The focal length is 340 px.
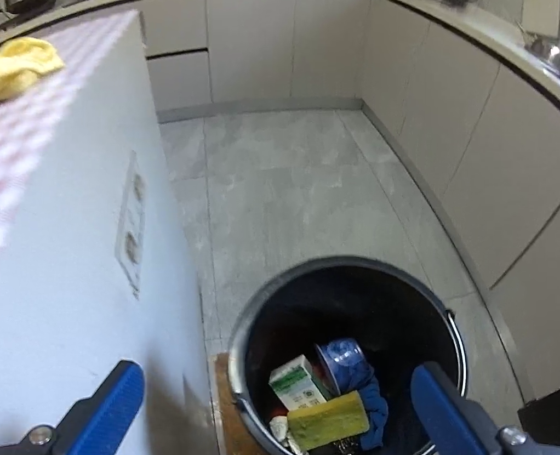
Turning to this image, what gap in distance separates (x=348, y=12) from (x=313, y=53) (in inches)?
12.30

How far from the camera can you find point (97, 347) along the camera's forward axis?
8.64 inches

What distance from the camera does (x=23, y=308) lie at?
128 mm

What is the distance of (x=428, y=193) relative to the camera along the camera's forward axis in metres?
1.413

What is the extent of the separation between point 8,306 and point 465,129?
1338mm

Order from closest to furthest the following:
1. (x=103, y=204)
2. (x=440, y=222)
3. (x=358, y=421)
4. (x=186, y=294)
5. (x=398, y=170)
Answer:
1. (x=103, y=204)
2. (x=358, y=421)
3. (x=186, y=294)
4. (x=440, y=222)
5. (x=398, y=170)

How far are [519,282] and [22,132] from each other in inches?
48.76

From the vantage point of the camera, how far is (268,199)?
1.404m

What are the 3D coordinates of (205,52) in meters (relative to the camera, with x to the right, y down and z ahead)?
(-0.374, -0.919, 1.537)

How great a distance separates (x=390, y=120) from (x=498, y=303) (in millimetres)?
1060

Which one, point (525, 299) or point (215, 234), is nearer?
point (525, 299)

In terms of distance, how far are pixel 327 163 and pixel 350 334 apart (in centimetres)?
122.9

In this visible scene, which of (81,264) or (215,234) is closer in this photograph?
(81,264)

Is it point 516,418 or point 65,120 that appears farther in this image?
point 516,418

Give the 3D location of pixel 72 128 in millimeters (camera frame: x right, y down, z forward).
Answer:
(-159, -82, 215)

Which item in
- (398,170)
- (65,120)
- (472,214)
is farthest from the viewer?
(398,170)

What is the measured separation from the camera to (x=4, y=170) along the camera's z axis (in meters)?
0.158

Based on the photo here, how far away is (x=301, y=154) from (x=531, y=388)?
1425mm

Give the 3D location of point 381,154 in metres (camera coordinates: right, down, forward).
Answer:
(0.530, -0.395, 1.683)

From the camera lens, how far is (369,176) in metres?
1.548

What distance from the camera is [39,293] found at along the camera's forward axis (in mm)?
149

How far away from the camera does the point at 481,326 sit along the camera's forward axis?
1047mm

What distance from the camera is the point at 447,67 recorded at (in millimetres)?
1090
